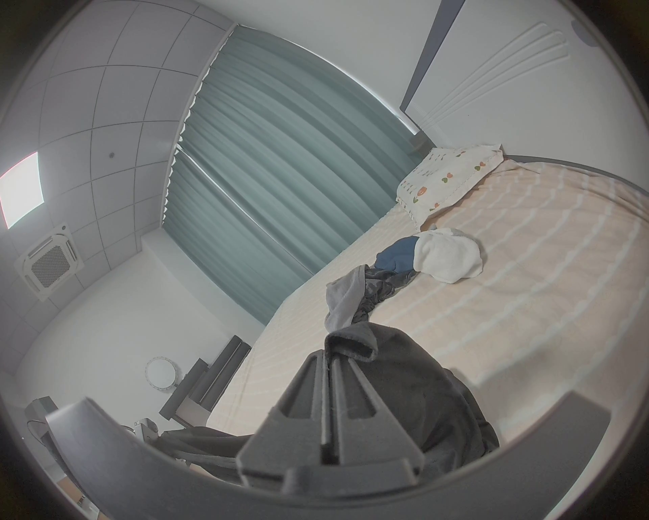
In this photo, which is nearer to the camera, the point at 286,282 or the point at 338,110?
the point at 338,110

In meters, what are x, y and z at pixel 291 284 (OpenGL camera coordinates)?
(-0.416, -0.312, -2.248)

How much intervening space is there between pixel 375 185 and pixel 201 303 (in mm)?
2967

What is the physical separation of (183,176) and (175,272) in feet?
5.074

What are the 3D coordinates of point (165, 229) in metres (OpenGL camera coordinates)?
(-2.936, 0.577, -2.536)

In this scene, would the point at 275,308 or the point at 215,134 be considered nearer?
the point at 215,134

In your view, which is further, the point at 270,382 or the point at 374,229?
the point at 374,229

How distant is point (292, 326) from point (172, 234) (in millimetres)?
3095

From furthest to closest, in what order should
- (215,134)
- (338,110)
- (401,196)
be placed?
(215,134), (338,110), (401,196)

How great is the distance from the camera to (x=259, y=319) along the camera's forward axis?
2894 millimetres

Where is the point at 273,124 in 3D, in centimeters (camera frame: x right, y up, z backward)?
(-46.9, 126.1, -135.0)

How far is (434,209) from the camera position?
1.793 feet

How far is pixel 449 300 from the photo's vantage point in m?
0.319

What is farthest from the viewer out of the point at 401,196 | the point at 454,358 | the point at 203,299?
the point at 203,299

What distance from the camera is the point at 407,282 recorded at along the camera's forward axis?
18.66 inches

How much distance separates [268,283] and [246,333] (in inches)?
43.49

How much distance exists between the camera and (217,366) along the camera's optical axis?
2.088m

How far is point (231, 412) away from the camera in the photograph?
684mm

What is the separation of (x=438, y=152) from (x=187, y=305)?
12.127 feet

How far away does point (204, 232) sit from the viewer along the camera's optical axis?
2259 mm

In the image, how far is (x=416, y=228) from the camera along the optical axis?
1.963 ft

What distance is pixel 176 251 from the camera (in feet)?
8.346

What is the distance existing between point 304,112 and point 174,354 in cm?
353.6
